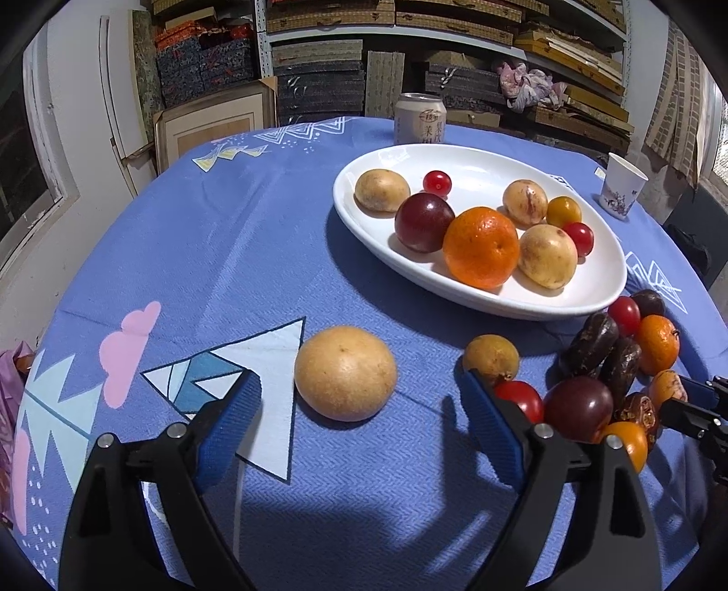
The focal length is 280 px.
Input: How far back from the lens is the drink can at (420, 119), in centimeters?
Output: 27.1 centimeters
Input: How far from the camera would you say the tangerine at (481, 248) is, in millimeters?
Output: 134 millimeters
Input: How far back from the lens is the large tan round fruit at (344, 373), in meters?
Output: 0.108 meters
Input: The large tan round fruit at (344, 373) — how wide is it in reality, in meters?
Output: 0.044 meters
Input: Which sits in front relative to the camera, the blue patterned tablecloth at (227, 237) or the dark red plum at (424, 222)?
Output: the dark red plum
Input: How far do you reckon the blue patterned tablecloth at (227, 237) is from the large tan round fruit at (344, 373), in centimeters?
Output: 17.5 centimeters
